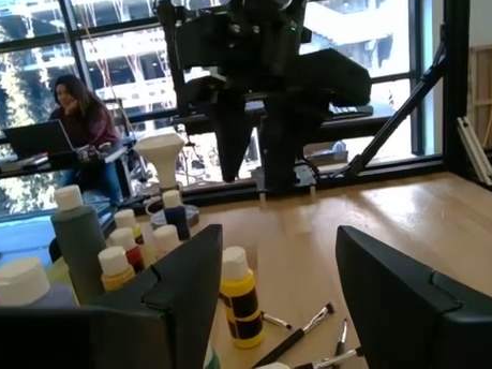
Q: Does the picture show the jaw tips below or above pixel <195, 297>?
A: above
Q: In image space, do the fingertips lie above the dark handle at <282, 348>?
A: yes
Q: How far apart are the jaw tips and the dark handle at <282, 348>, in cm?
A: 26.7
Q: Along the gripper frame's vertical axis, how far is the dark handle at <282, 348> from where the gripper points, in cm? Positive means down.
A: 21.1
